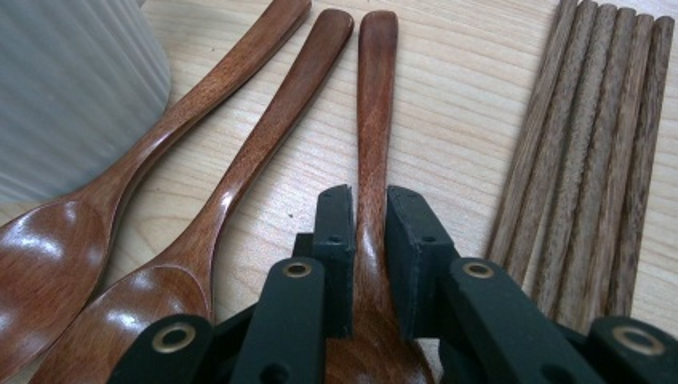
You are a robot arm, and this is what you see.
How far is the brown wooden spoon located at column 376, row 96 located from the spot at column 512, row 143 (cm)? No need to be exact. 6 cm
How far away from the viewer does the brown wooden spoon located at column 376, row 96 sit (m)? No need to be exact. 0.11 m
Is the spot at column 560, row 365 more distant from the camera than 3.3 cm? Yes
